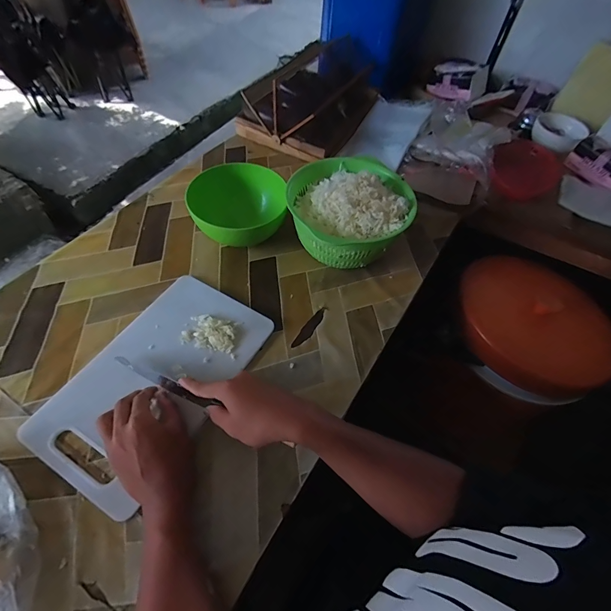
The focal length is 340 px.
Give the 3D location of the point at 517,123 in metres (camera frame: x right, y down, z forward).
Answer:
(0.619, -0.531, 1.003)

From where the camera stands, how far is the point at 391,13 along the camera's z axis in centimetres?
87.7

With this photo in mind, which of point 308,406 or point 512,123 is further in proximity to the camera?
point 512,123

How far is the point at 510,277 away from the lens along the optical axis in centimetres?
75.9

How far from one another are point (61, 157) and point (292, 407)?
2.610 meters

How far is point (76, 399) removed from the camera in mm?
481

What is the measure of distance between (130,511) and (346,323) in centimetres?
39.8

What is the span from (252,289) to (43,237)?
194.0cm

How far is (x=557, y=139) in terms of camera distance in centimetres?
88.4

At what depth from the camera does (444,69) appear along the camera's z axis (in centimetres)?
94.9

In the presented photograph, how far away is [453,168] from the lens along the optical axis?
0.790 meters

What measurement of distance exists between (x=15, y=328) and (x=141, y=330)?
0.199 metres

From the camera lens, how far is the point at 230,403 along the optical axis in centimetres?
40.7

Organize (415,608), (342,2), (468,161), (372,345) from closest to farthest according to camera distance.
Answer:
1. (415,608)
2. (372,345)
3. (468,161)
4. (342,2)

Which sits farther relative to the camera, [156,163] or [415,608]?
[156,163]

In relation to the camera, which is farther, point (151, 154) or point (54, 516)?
point (151, 154)

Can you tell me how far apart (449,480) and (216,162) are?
0.779 m

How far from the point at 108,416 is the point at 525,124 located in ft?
4.032

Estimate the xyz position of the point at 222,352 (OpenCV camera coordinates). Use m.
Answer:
(-0.129, 0.073, 0.534)

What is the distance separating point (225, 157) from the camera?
83.0cm

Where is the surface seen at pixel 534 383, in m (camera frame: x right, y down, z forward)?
(0.434, 0.147, 0.651)

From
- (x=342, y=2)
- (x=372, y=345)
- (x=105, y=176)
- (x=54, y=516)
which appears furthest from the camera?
(x=105, y=176)

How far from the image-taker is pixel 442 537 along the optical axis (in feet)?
1.092
